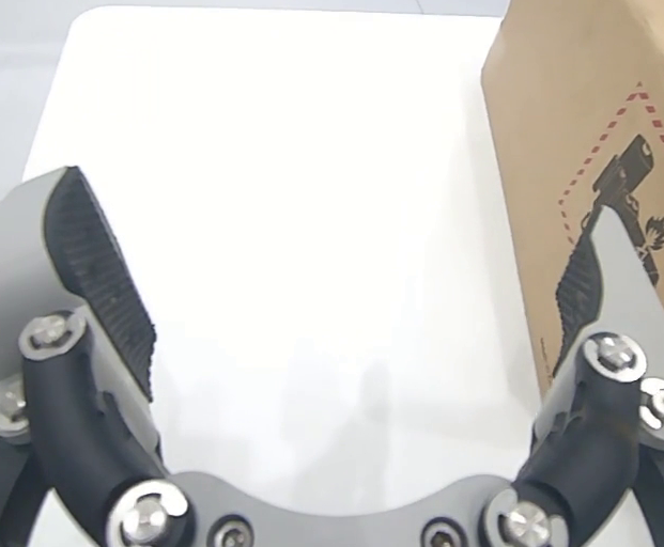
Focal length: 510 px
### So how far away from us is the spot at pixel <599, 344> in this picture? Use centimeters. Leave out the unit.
8.8

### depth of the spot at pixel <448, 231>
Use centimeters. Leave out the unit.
33.5

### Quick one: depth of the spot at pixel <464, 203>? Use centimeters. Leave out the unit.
34.9

